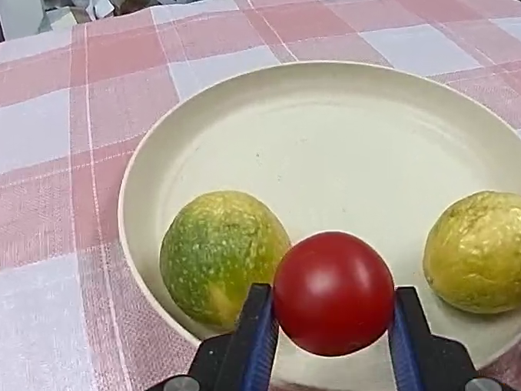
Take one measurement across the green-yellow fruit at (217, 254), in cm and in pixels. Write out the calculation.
Physical size: about 4.6 cm
Edges: (174, 305), (263, 203)
Size in pixels = sqrt((263 - 174)^2 + (305 - 203)^2) = 135 px
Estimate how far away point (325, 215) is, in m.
0.216
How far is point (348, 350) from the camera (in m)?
0.109
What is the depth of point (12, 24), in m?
0.980
